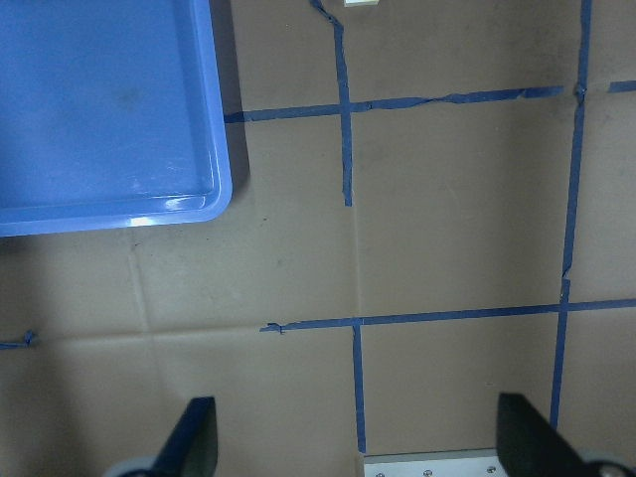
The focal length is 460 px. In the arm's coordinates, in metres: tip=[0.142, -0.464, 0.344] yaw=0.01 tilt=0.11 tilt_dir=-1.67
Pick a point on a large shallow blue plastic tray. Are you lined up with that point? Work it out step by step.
Large shallow blue plastic tray: at (113, 131)
Where the gripper would land: (335, 220)
Offset right in the image ≈ -0.227 m
Offset up in the image ≈ 0.099 m
Image right, in the arm's axes = (cos(yaw), sin(yaw)) = (cos(0.01), sin(0.01)) = (1.000, 0.010)
Image up, in the arm's axes = (-sin(yaw), cos(yaw)) = (-0.010, 1.000)
Move = offset right × image right + offset up × image up = -0.227 × (1.000, 0.010) + 0.099 × (-0.010, 1.000) = (-0.228, 0.097) m
Target = tip + move = (0.142, -0.464) + (-0.228, 0.097) = (-0.086, -0.367) m
Distance to move = √((-0.228)² + 0.097²) = 0.248 m
Lined up (within 0.02 m)? 0.248 ≥ 0.02, so no
